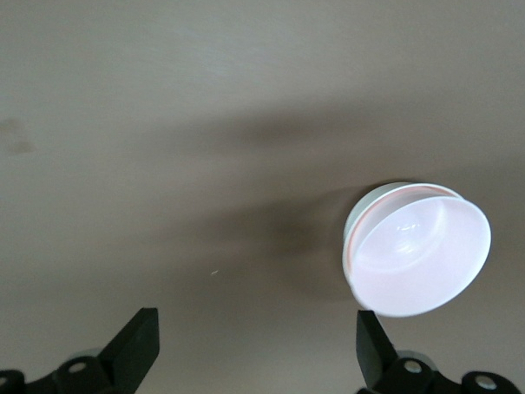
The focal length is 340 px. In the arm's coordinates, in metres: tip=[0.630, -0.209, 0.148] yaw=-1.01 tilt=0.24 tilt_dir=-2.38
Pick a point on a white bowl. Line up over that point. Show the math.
White bowl: at (359, 216)
Going straight down, the gripper lands at: (260, 202)
Gap right in the picture ≈ 0.086 m
Gap up in the picture ≈ -0.006 m
Picture right, in the arm's axes = (cos(yaw), sin(yaw)) = (cos(-1.01), sin(-1.01)) = (0.532, -0.847)
Picture up, in the arm's axes = (-sin(yaw), cos(yaw)) = (0.847, 0.532)
Move = gap right * picture right + gap up * picture up = 0.086 * (0.532, -0.847) + (-0.006) * (0.847, 0.532) = (0.041, -0.076) m
Target = tip + move = (0.630, -0.209) + (0.041, -0.076) = (0.671, -0.285) m
Distance to move = sqrt(0.041^2 + (-0.076)^2) = 0.086 m
Lined up before the move (within 0.02 m)? 0.086 >= 0.02, so no
